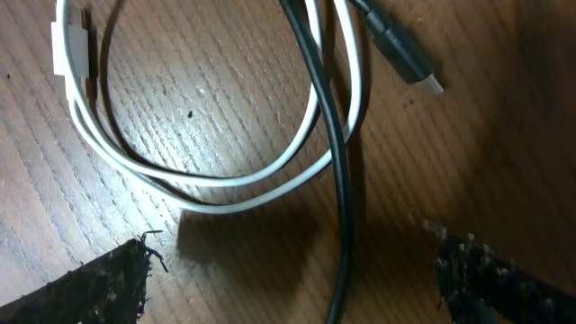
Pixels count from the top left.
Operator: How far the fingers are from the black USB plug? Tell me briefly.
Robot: The black USB plug lies roughly 7.7 cm from the fingertips.
